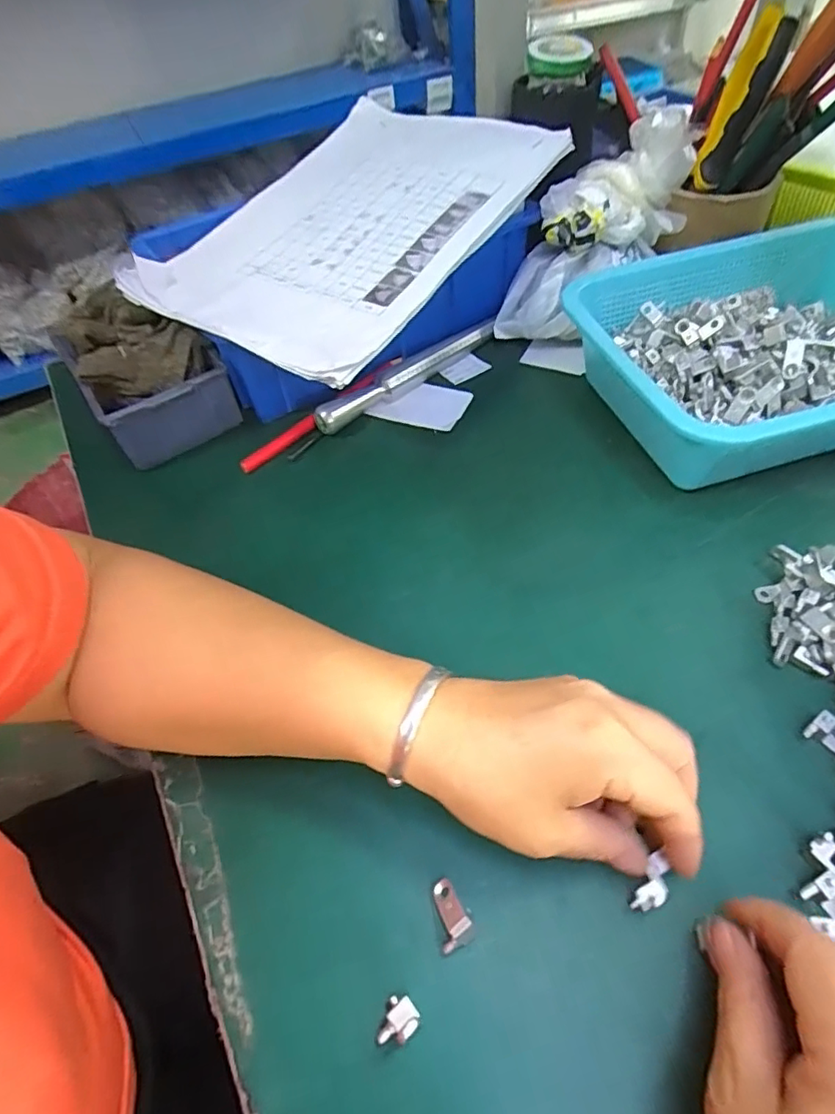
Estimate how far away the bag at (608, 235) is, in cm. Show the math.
Edge pixels: (692, 125), (494, 335)
Physical span: about 23.8 cm
Span in pixels = sqrt((692 - 494)^2 + (335 - 125)^2) = 289 px
Focal length: about 560 px
Depth = focal length * physical span / span in pixels = 560 * 23.8 / 289 = 46.1 cm
